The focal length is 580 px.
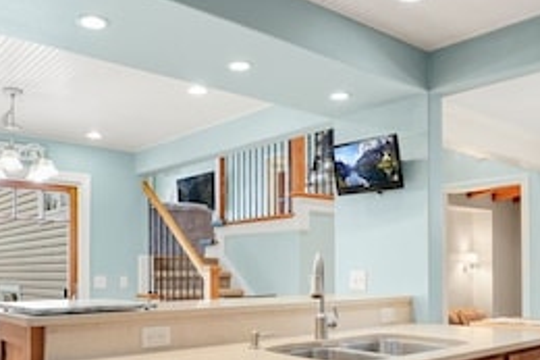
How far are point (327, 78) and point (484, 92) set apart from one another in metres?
1.73

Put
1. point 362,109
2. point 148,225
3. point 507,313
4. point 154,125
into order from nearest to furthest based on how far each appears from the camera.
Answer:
point 362,109
point 154,125
point 148,225
point 507,313

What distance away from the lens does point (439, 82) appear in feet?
11.6

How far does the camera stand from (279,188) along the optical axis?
6.55 meters

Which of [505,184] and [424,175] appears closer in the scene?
[424,175]

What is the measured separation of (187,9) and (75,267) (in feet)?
13.1

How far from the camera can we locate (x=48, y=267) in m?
5.75

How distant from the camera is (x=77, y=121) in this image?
513 cm

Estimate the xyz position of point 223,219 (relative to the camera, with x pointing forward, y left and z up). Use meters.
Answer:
(7.24, 0.59, -0.52)

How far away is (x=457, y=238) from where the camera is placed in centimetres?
907

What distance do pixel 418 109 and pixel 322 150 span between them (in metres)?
2.39

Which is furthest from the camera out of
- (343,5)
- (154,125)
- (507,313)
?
(507,313)

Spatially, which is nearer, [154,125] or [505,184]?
[154,125]

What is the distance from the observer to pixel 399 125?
372 cm

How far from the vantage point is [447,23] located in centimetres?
325

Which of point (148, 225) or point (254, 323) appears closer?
point (254, 323)

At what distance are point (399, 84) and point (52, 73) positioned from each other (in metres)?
2.23

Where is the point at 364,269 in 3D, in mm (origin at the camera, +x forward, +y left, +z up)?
(3863, -632, -612)

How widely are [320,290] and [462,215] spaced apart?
7.14 meters

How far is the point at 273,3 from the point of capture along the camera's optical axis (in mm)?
2796

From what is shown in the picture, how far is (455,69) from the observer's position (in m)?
3.48

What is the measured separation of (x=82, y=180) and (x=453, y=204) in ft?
18.1

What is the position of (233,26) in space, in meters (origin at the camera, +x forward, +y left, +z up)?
(2.63, 0.16, 0.64)
